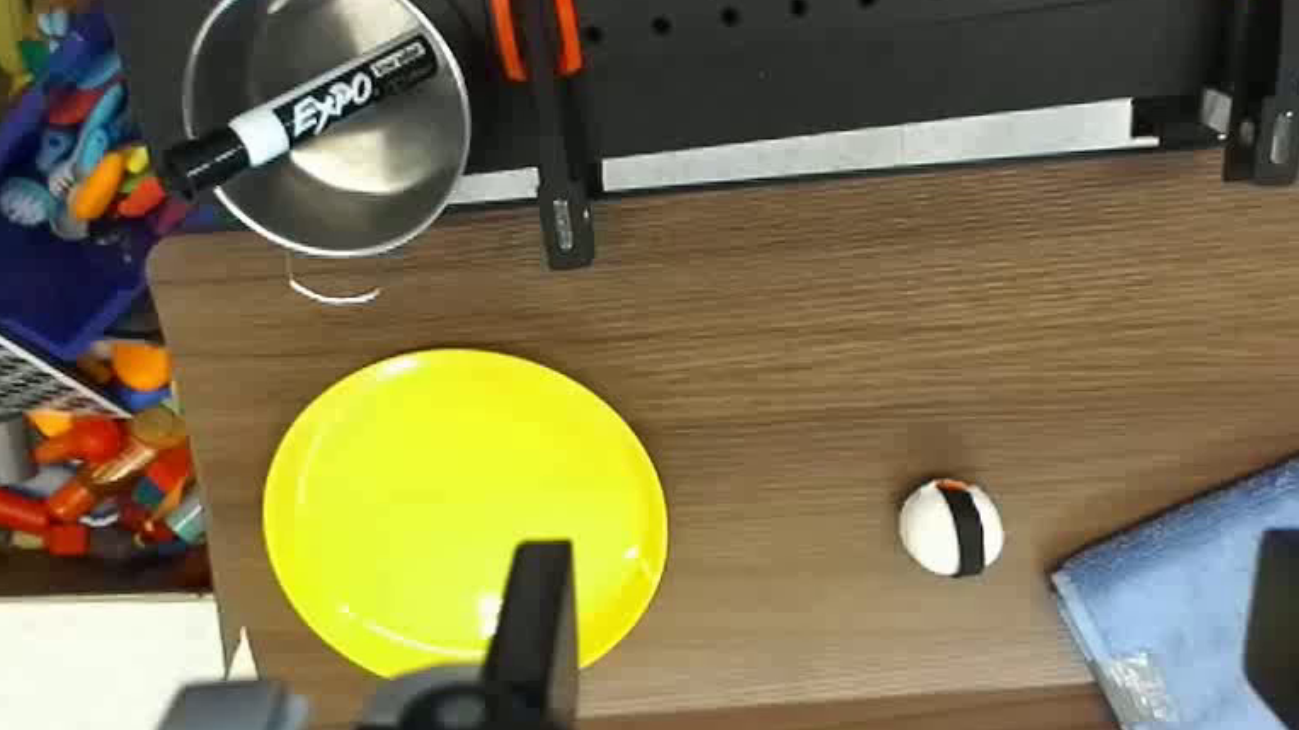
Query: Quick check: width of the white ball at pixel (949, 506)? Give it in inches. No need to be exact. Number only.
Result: 2
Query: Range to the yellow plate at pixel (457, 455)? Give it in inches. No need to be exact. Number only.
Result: 23
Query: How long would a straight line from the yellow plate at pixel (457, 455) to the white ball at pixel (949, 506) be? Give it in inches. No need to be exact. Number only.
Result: 9
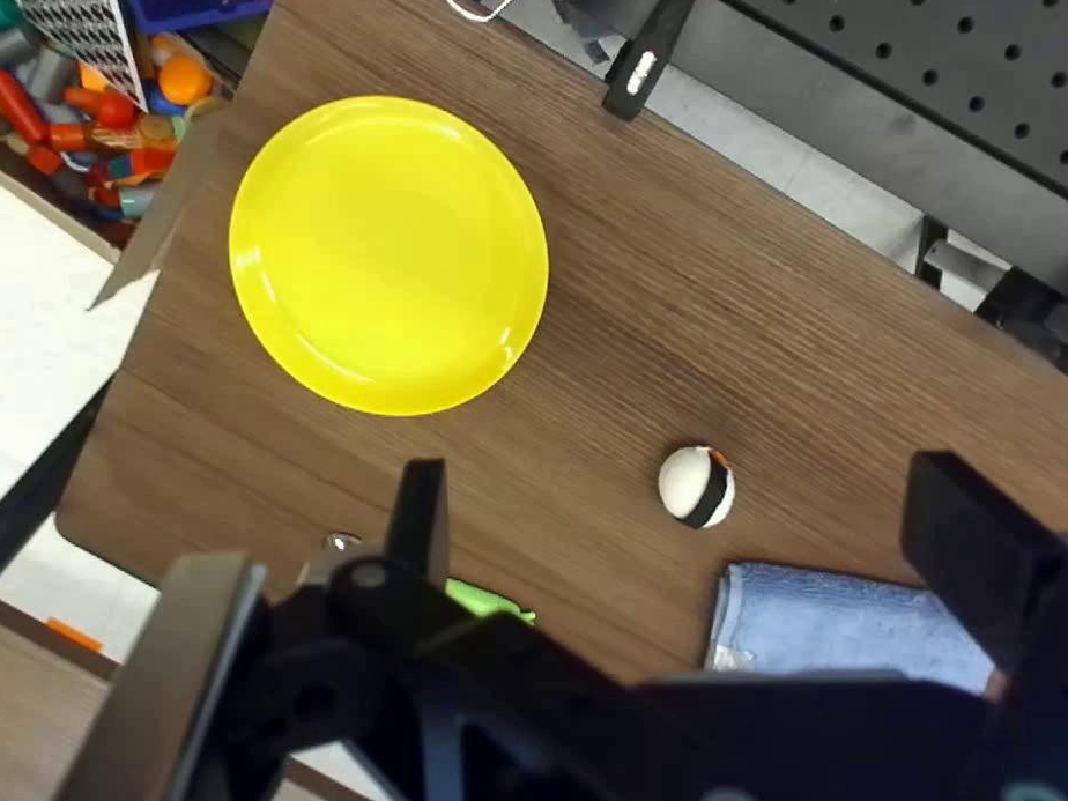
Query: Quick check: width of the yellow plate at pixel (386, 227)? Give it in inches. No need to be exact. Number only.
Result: 7
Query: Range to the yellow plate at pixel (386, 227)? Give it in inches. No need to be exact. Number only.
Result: 20
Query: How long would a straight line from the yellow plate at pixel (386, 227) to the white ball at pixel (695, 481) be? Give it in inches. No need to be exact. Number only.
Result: 9
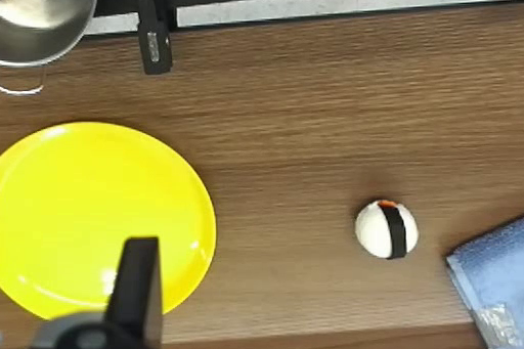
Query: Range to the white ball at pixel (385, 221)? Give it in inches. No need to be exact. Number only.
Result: 23
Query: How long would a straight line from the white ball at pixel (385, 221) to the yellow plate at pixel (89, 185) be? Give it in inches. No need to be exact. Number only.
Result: 9
